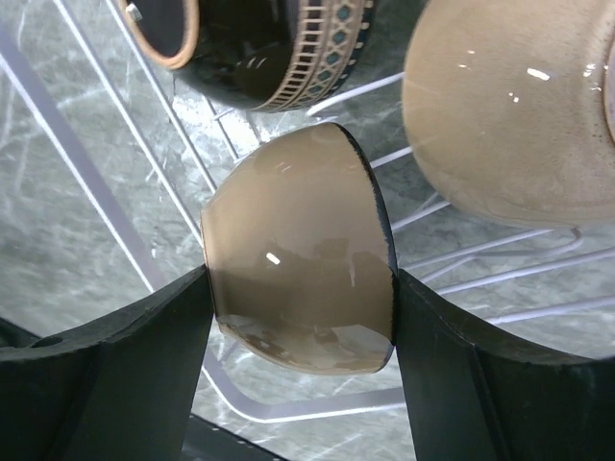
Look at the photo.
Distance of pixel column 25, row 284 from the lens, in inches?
Roughly 15 in.
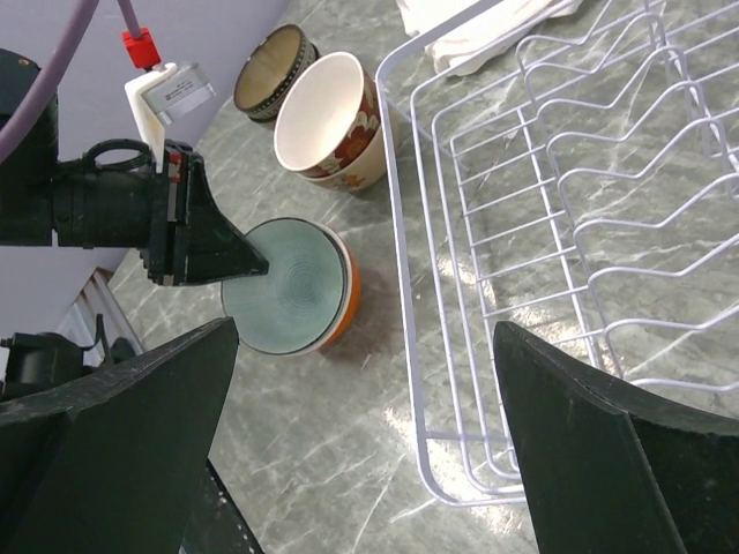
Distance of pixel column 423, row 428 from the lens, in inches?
Roughly 9 in.
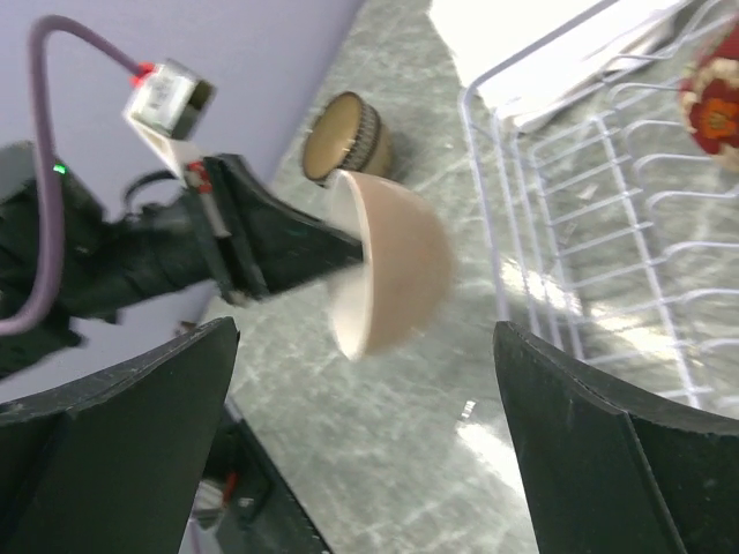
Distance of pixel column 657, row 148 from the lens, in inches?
Roughly 14 in.
